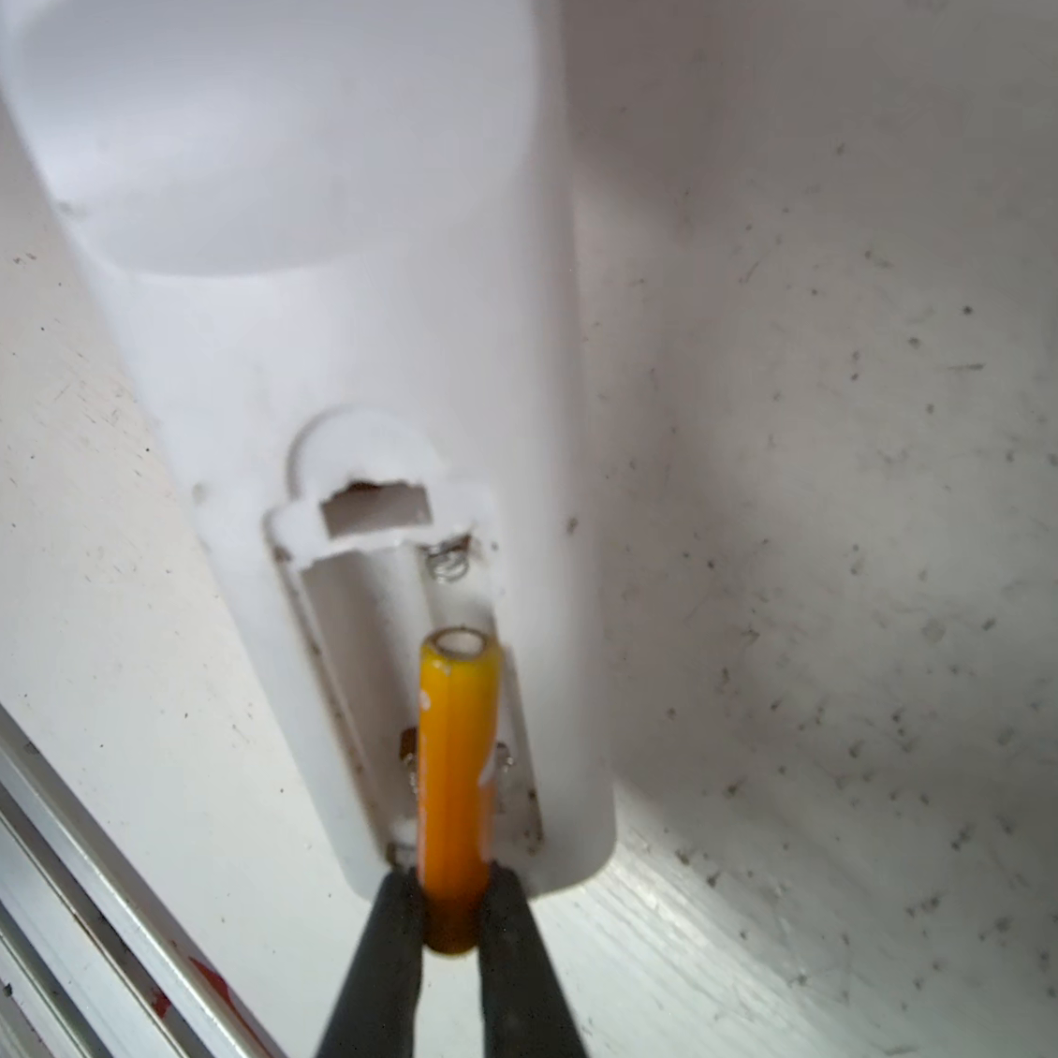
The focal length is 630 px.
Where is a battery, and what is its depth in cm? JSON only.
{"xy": [459, 756], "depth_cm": 7.8}
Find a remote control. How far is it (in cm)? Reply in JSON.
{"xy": [314, 279], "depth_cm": 5.7}
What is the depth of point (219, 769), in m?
0.177
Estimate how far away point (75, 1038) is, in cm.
19.6
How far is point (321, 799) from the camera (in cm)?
9.1
